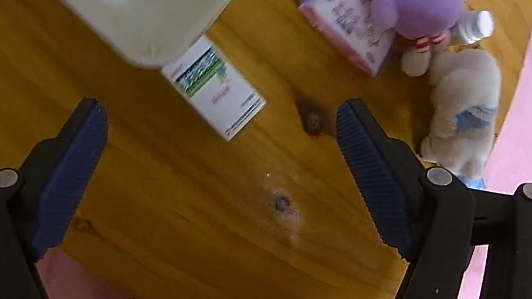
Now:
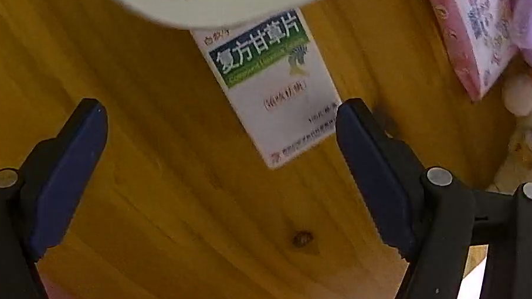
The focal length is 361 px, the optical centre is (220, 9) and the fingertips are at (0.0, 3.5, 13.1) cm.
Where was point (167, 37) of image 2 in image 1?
[150, 78]
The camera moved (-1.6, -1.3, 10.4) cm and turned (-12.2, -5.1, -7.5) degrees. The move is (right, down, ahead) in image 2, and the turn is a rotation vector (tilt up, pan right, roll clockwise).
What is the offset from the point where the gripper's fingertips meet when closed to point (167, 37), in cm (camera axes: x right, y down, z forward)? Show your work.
Match in image 1: (150, 78)
Lens distortion: too large to triangulate
Depth ~ 12.8 cm
Right of the camera = (x - centre x) * depth / focal length = (167 - 220) * 12.8 / 361 = -1.9 cm
Down from the camera = (y - centre y) * depth / focal length = (37 - 9) * 12.8 / 361 = 1.0 cm
From the fingertips = (right, down, depth) - fingertips = (-1.9, 1.0, 12.8) - (0.0, 3.5, 13.1) = (-1.9, -2.5, -0.3) cm
Between the fingers? no
